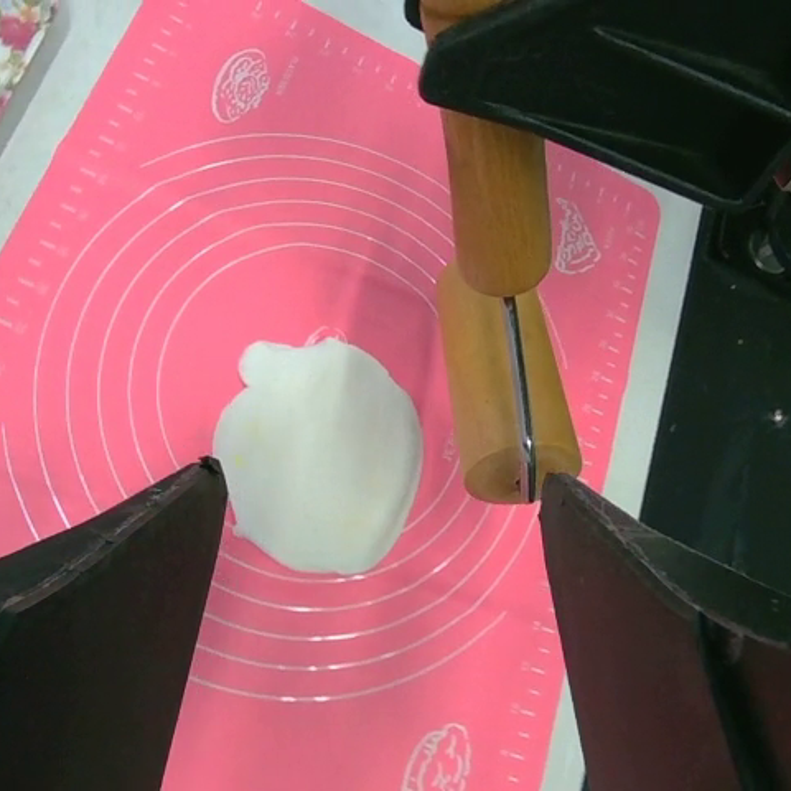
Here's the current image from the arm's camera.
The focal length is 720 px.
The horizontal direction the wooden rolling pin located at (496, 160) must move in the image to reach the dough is left.
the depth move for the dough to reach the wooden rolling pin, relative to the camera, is closer
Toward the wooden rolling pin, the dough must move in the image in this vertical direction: up.
